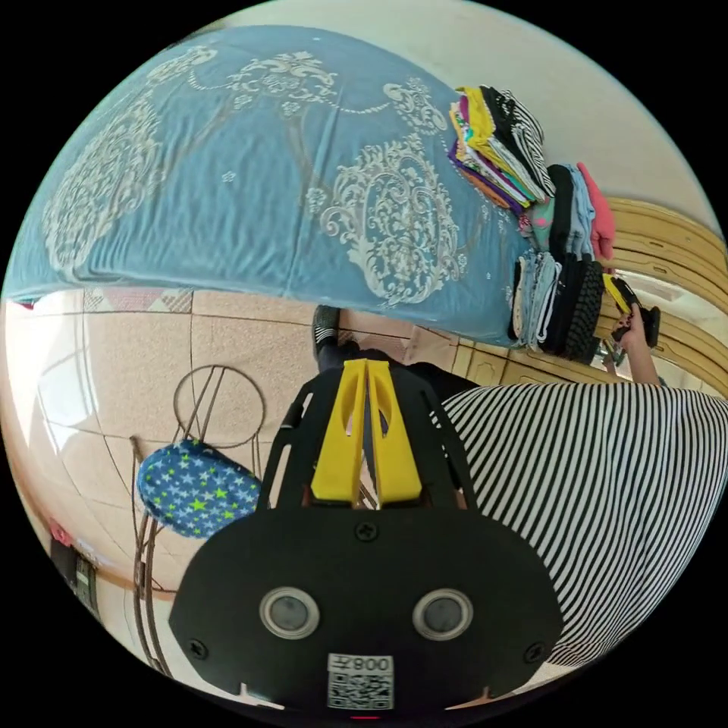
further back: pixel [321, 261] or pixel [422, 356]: pixel [422, 356]
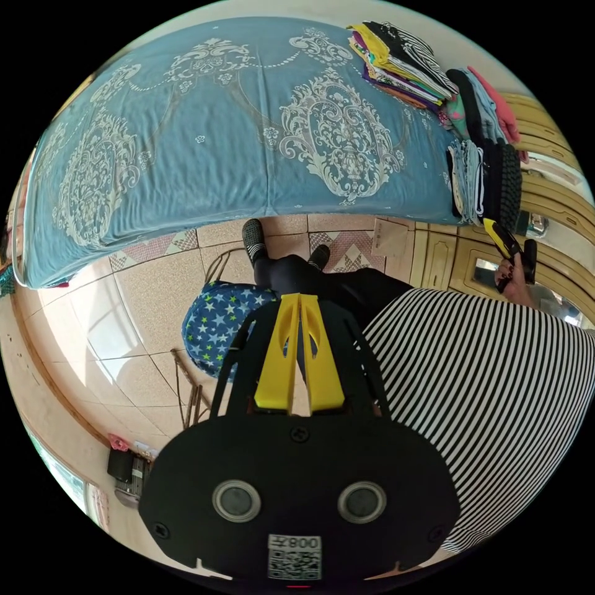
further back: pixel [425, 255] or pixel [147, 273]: pixel [425, 255]
